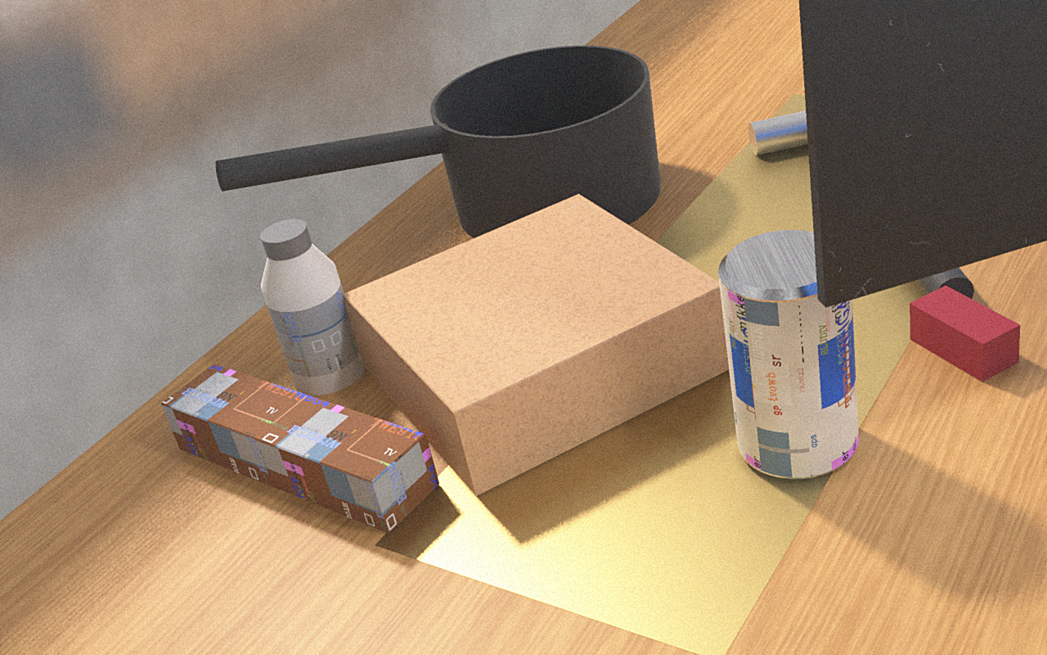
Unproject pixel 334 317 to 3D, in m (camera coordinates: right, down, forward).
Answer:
(-0.122, -0.007, 0.801)

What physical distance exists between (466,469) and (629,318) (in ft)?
0.421

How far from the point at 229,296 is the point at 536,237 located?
436mm

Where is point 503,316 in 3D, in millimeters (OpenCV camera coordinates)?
(-12, -7, 747)

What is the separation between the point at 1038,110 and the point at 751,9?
757 mm

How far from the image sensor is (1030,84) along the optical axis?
1.793ft

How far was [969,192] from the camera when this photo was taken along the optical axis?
56.7cm

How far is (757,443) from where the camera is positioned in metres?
0.664

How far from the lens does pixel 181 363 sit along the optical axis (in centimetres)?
111.6

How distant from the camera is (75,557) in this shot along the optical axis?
2.387ft

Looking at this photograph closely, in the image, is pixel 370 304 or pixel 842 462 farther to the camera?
pixel 370 304

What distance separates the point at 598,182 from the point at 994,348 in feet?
1.045

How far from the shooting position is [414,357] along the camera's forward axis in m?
0.727

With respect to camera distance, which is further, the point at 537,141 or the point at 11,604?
the point at 537,141

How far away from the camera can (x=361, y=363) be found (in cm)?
83.5

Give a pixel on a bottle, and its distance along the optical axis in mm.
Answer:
[308, 310], 789 mm

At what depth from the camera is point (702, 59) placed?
1188mm

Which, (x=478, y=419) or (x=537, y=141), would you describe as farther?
(x=537, y=141)
